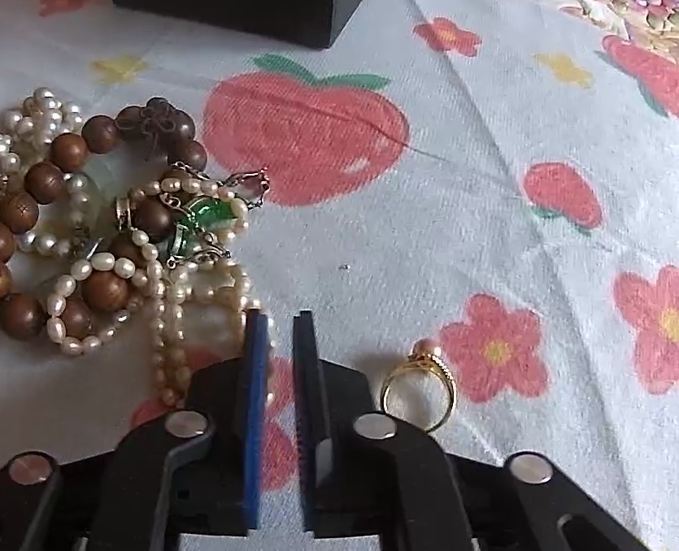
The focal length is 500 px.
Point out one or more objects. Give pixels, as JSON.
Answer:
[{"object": "gold ring", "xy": [418, 383]}]

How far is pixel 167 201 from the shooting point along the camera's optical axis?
5.65 inches

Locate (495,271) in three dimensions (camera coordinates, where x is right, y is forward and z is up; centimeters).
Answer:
(5.1, 15.8, 0.0)

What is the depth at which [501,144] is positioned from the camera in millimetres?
190

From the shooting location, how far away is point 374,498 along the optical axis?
2.88 inches

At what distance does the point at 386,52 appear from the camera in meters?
0.216

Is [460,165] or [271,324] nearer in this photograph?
[271,324]

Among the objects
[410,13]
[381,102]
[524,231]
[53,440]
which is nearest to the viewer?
[53,440]

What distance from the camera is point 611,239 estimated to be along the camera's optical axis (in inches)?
6.73

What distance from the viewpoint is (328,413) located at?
3.41 inches

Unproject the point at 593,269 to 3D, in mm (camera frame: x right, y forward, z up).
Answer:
(91, 163, -1)

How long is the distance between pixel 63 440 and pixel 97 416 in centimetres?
1.2

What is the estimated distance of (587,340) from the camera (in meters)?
0.148

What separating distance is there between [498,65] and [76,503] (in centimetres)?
24.0

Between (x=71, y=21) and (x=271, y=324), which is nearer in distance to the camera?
(x=271, y=324)

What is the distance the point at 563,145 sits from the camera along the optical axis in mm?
195

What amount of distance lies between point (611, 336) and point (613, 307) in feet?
0.037

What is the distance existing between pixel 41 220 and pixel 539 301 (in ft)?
0.539
